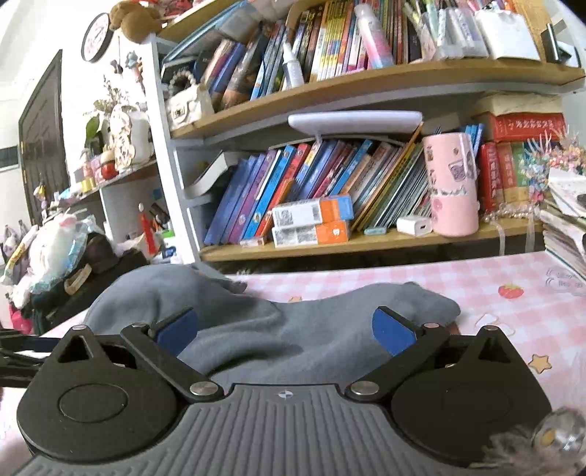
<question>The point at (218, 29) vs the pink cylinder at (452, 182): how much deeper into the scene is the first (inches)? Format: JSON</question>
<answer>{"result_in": 3.3}</answer>
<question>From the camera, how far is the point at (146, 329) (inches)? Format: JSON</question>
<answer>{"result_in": 3.5}</answer>
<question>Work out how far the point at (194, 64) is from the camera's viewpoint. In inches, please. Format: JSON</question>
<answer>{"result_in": 20.2}</answer>
